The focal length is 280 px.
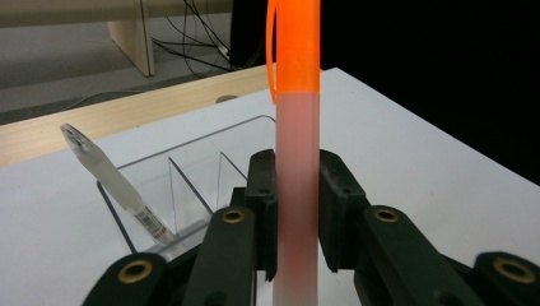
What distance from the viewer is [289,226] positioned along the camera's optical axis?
86 millimetres

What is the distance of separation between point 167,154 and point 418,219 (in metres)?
0.270

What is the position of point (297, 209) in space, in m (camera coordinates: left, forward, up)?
(-0.008, 0.086, -0.017)

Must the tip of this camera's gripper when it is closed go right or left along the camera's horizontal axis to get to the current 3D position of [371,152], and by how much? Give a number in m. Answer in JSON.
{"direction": "right", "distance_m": 0.129}

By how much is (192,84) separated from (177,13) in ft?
4.347

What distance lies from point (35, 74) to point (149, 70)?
0.587m

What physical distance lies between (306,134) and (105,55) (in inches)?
82.02

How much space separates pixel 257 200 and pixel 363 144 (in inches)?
13.39

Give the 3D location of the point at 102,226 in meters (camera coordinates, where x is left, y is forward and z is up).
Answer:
(0.144, 0.235, -0.063)

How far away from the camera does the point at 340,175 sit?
8.4 cm

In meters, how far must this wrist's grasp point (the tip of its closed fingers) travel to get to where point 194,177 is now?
0.109

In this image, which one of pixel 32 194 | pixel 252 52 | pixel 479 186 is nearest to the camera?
pixel 32 194

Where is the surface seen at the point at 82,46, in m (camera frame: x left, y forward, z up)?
(1.230, 1.795, 0.699)

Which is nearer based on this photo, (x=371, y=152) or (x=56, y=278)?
(x=56, y=278)

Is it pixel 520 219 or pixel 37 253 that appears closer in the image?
pixel 37 253

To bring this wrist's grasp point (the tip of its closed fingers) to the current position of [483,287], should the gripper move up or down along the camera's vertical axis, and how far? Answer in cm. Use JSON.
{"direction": "down", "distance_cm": 1.9}

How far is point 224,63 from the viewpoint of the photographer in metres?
1.930

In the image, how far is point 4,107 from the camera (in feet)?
4.207

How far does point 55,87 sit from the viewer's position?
4.761 feet

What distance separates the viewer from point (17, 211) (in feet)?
0.762

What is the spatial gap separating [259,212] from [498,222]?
14.72 inches

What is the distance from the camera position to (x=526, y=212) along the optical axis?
34.2 cm

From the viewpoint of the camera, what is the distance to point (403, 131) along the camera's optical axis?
428mm

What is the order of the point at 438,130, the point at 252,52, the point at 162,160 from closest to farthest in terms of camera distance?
the point at 162,160
the point at 438,130
the point at 252,52

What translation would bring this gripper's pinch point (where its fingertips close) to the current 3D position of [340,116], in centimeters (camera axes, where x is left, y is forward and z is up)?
(-10.0, 31.4, 6.4)

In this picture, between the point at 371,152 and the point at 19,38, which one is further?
the point at 19,38

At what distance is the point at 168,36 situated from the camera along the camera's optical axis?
6.783 ft
